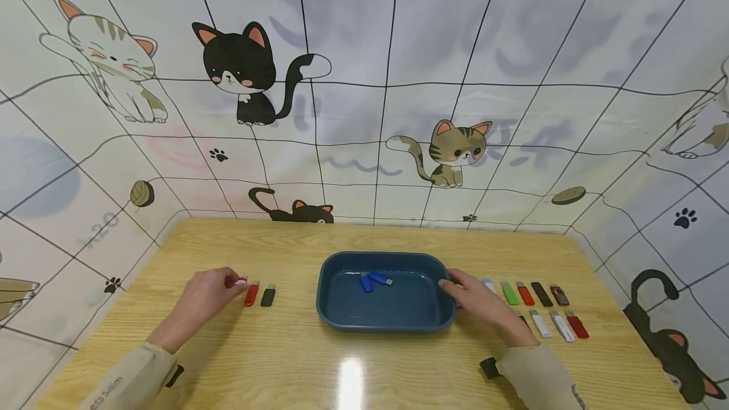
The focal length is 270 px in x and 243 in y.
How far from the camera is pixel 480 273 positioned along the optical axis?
0.587 meters

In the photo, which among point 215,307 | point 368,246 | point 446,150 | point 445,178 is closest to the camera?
point 215,307

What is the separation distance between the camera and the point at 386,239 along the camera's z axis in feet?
2.170

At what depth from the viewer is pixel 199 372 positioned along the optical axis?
1.457 ft

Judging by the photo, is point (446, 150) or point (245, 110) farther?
point (446, 150)

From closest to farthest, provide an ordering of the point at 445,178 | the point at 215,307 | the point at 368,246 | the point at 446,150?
the point at 215,307, the point at 446,150, the point at 445,178, the point at 368,246

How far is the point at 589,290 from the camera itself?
1.815 ft

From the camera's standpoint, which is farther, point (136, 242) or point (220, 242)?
point (220, 242)

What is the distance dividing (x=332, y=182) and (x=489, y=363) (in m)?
0.450

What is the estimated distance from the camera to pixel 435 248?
637mm

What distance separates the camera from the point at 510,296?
54.0cm

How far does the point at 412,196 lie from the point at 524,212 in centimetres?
26.5

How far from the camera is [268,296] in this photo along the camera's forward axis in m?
0.534

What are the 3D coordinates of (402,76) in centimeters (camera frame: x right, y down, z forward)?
(6.2, -21.3, 40.2)

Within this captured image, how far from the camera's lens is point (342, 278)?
0.560m

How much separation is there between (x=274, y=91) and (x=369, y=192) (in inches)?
11.45

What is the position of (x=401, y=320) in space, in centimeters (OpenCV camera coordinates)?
(7.7, 23.4, 49.9)

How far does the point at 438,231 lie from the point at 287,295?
393 mm

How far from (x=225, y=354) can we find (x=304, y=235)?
30.2cm

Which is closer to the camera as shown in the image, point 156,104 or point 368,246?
point 156,104

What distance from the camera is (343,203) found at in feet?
2.099

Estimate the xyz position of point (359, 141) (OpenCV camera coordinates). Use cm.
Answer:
(-0.1, -13.3, 50.5)

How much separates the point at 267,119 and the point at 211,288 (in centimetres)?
32.6
